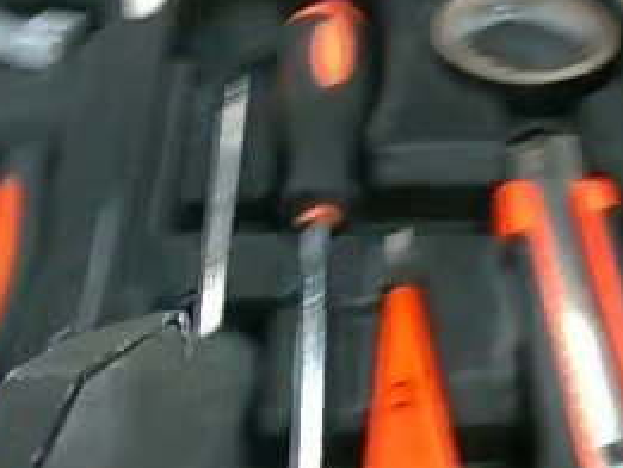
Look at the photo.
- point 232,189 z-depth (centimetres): 24
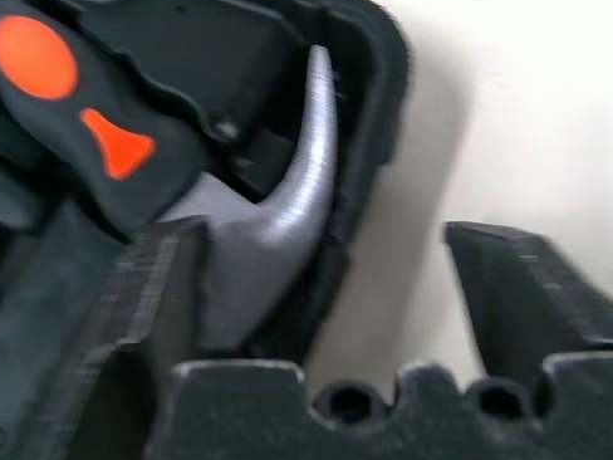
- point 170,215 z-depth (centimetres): 12
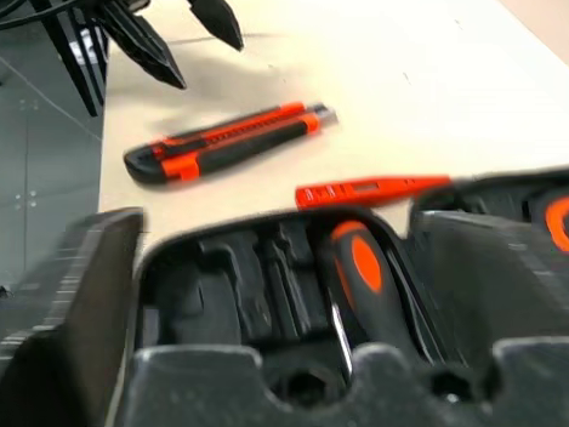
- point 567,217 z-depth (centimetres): 27
